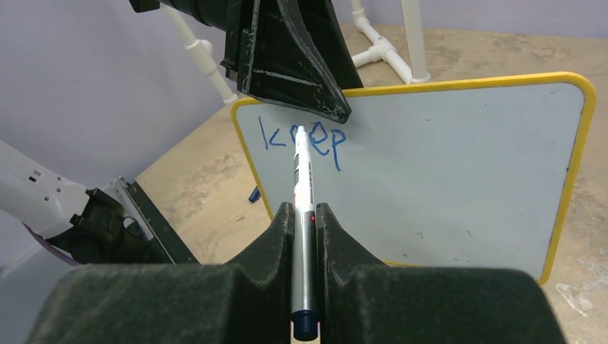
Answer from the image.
**What's the length of the vector from the point at [368, 197] to the point at [86, 312], in cm?**
30.0 centimeters

**Distance of the point at [120, 188] from the lens, in cm?**
69.2 centimeters

**Given 30 centimeters, is the point at [117, 134] nearer the camera than that?**
Nope

**How far is the point at [86, 312] from me, looking through this camera, in cm?**
3.1 centimeters

**What's the distance from my viewpoint to the point at [279, 59], in cm?**
22.1 centimeters

**Am I right that the point at [312, 168] is closer to the camera than the point at [149, 15], or not?**
Yep

**How far into the scene is the point at [368, 197], counting from the camera, in cm?**
31.9 centimeters

**How far does the point at [312, 168] sit from the point at [120, 188], in cm?**
56.6 centimeters

